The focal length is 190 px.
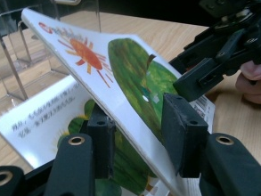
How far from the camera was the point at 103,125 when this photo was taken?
7.4cm

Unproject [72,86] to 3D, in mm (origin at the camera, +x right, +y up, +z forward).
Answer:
(-41, 8, 136)

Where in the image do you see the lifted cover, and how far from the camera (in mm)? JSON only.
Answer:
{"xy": [126, 68], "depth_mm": 148}

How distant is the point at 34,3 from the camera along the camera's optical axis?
253 mm

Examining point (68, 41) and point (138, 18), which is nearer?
point (68, 41)

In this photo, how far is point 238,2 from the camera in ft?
0.64

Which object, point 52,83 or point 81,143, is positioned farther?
point 52,83

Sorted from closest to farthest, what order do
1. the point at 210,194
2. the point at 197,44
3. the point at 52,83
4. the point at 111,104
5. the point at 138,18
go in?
the point at 210,194 < the point at 111,104 < the point at 197,44 < the point at 52,83 < the point at 138,18

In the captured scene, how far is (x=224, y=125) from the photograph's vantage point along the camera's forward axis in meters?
0.23

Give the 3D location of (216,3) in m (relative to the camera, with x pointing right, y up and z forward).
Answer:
(0.094, 0.104, 0.218)

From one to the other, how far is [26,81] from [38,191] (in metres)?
0.28

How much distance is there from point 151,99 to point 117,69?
0.101 feet

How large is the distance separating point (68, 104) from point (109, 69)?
3.6 cm

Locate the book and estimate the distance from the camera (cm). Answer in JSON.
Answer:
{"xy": [48, 113], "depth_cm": 11.0}

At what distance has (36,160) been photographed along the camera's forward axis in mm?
92

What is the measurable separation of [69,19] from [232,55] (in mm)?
232

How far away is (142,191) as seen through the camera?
11.8cm

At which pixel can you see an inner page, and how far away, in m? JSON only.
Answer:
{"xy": [42, 126], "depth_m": 0.102}

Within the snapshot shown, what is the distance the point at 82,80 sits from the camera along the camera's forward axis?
8.8 cm

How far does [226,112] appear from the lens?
9.52 inches
